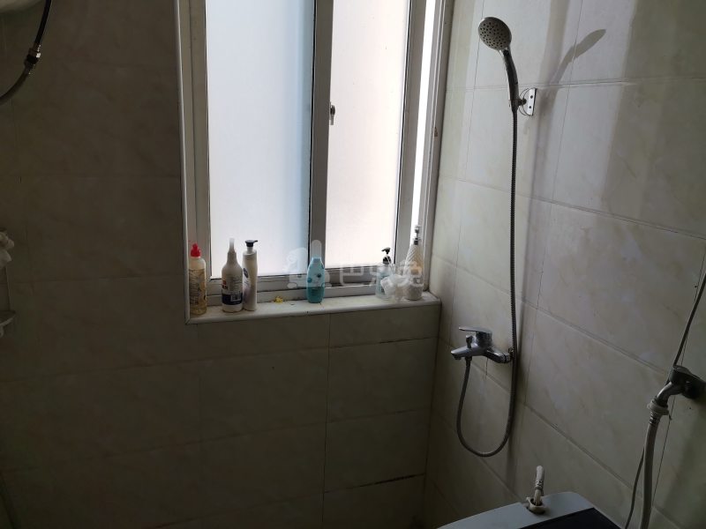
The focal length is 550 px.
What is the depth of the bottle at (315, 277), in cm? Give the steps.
Opposite edges: (317, 257), (314, 303)
True size ≈ 16.6 cm
Apparent size = sqrt((317 - 314)^2 + (303 - 257)^2) = 46 px
Depth = focal length * true size / apparent size = 550 * 16.6 / 46 = 198.5 cm
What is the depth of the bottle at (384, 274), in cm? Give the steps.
Opposite edges: (389, 247), (377, 295)
True size ≈ 18.6 cm
Apparent size = sqrt((389 - 377)^2 + (295 - 247)^2) = 49 px
Depth = focal length * true size / apparent size = 550 * 18.6 / 49 = 208.8 cm
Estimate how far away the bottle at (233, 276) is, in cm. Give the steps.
Opposite edges: (232, 238), (231, 312)
True size ≈ 24.6 cm
Apparent size = sqrt((232 - 231)^2 + (312 - 238)^2) = 74 px
Depth = focal length * true size / apparent size = 550 * 24.6 / 74 = 182.8 cm
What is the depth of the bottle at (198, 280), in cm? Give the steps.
Opposite edges: (196, 243), (198, 316)
True size ≈ 23.6 cm
Apparent size = sqrt((198 - 196)^2 + (316 - 243)^2) = 73 px
Depth = focal length * true size / apparent size = 550 * 23.6 / 73 = 177.8 cm
